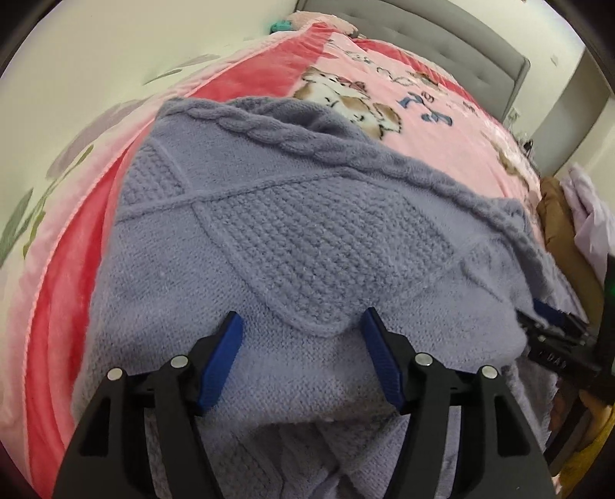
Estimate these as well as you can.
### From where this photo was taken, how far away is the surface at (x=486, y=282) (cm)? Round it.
I'd say 14 cm.

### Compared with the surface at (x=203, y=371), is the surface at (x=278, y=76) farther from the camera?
Yes

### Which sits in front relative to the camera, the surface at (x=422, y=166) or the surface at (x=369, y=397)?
The surface at (x=369, y=397) is in front.

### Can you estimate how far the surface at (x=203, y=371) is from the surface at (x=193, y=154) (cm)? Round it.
roughly 12 cm

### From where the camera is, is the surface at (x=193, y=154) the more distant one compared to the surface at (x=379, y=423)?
Yes

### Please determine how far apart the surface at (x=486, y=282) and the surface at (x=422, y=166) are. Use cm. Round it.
They're about 10 cm apart.

